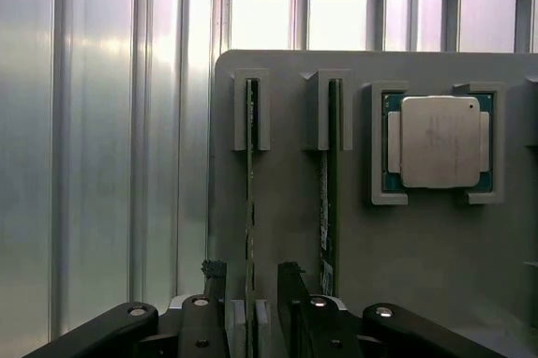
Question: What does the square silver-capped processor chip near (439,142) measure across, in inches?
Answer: 1.5 in

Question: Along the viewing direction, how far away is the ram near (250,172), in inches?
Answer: 6.2 in

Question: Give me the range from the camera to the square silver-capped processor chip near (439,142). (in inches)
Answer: 6.7 in

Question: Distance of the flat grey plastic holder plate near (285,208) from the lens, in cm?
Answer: 18.2 cm

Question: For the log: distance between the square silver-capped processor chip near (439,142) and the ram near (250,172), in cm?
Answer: 9.0 cm

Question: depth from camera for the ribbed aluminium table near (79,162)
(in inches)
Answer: 7.3 in

